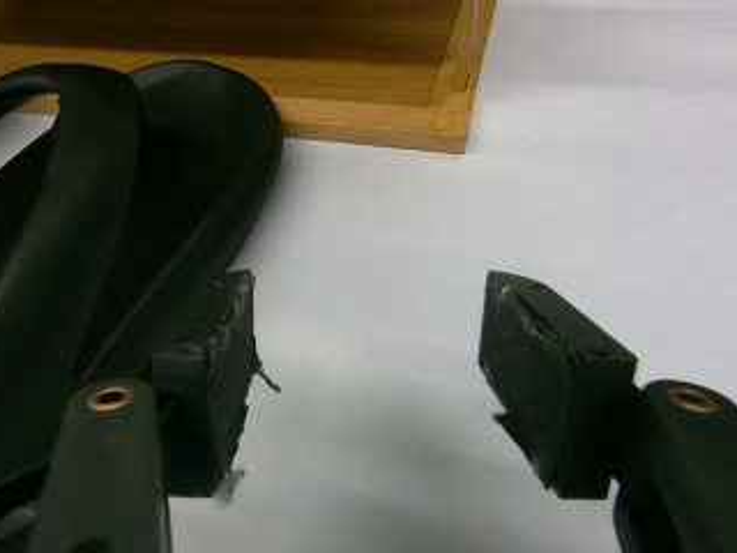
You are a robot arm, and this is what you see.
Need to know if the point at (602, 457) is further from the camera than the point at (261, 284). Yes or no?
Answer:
No
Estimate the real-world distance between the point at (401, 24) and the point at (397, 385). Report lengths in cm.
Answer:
23.3 cm
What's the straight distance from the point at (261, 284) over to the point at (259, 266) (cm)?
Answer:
0.9 cm
